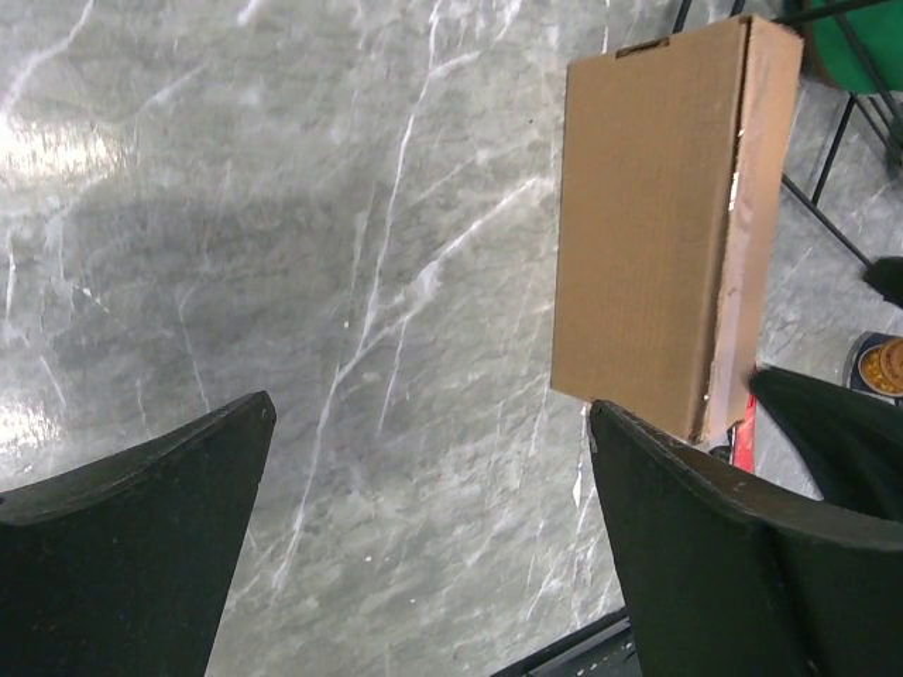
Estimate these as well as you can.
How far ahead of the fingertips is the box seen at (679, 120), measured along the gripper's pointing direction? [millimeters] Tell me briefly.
It's 148 millimetres.
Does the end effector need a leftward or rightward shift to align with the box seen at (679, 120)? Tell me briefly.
right
